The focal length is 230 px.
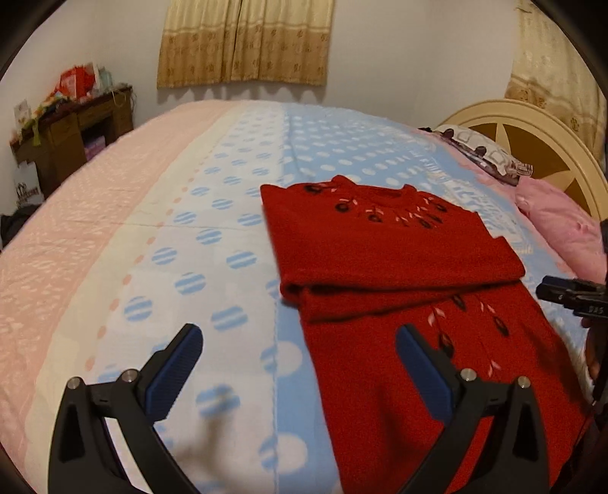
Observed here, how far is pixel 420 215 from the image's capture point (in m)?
0.321

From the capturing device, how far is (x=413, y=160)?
1.756 feet

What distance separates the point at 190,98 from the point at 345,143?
5.544 ft

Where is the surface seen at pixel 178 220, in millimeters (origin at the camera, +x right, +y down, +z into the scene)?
(-144, -48, 255)

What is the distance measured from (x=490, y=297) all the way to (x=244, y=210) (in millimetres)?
321

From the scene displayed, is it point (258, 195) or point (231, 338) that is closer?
point (231, 338)

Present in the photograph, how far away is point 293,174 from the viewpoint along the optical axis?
358mm

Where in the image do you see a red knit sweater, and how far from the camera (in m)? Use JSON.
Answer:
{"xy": [384, 247], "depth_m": 0.234}

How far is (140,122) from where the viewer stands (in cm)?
146.2

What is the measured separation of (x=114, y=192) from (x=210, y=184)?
16.9 cm

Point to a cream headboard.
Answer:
(532, 125)

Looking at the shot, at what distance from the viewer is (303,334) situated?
0.559ft

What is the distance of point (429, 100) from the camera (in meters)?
1.330

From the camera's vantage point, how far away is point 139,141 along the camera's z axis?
450 mm

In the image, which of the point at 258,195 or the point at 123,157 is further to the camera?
the point at 123,157

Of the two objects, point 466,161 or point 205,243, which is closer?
point 205,243

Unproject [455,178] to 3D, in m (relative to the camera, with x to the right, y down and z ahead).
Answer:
(0.437, -0.225, 0.513)

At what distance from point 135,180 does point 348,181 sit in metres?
0.356

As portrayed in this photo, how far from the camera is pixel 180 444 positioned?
0.316ft
